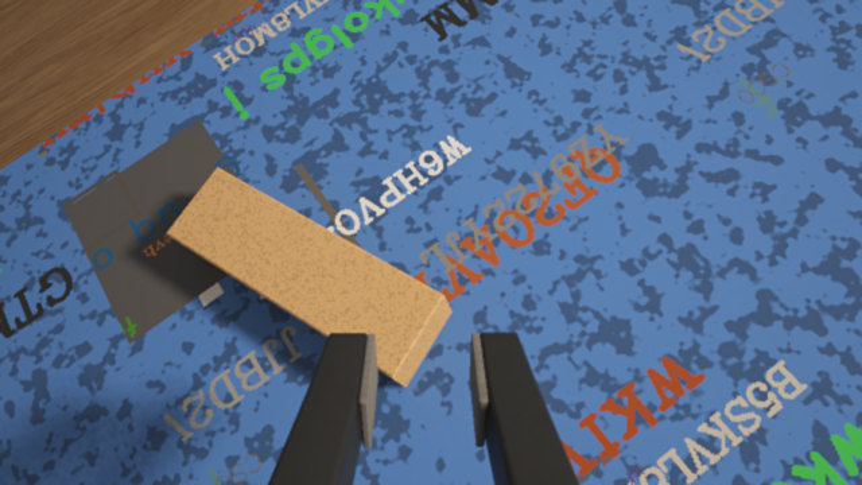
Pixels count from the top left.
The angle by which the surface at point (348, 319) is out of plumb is 90 deg.
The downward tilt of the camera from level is 68 deg.
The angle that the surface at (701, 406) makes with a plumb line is 90 deg.
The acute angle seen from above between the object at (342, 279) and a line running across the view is 32 deg.
